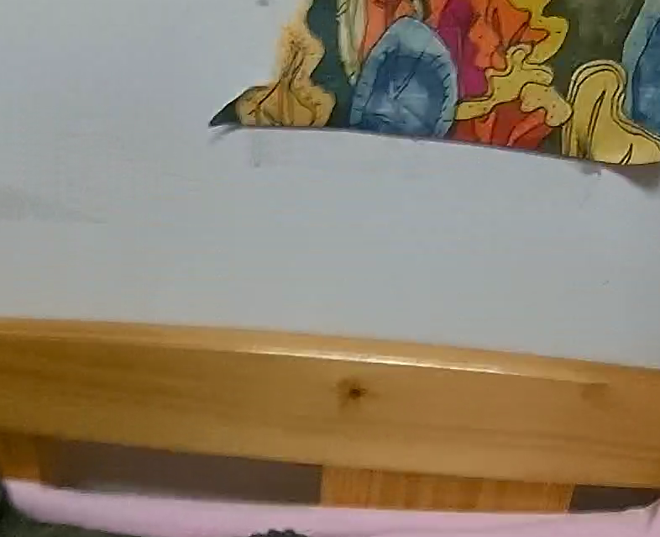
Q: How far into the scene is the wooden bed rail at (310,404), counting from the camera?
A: 26.2cm
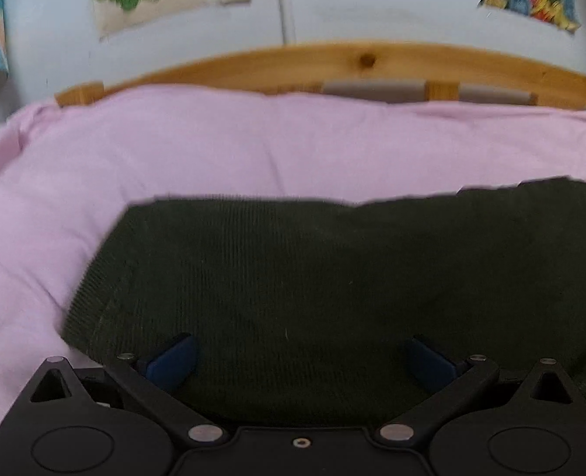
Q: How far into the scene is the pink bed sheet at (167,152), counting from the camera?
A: 25.2cm
